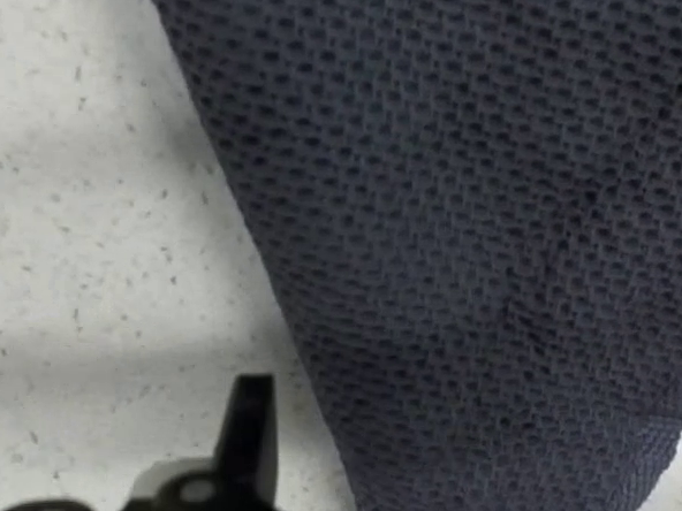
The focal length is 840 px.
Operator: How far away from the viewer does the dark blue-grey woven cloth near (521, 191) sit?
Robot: Maybe 22.4 cm.
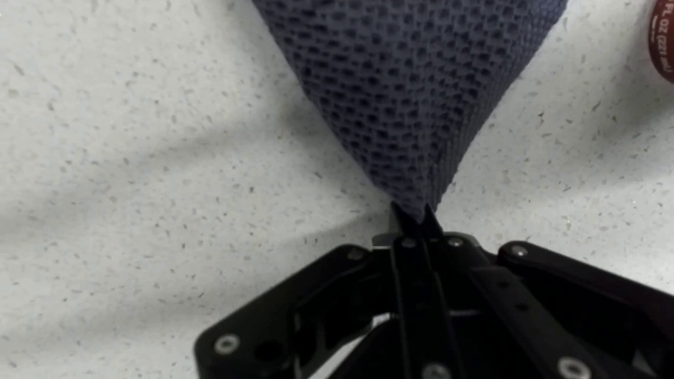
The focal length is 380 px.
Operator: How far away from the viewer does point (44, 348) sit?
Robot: Maybe 20.1 cm.
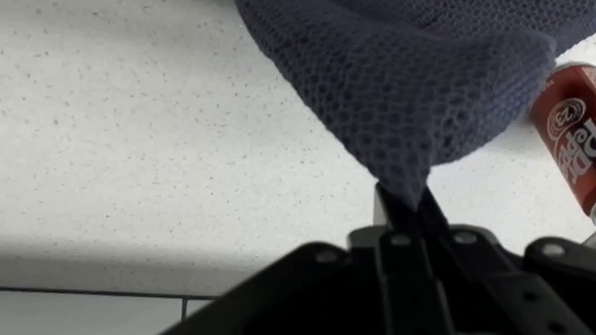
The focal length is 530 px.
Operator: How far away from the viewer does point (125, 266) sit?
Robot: Maybe 50.2 cm.
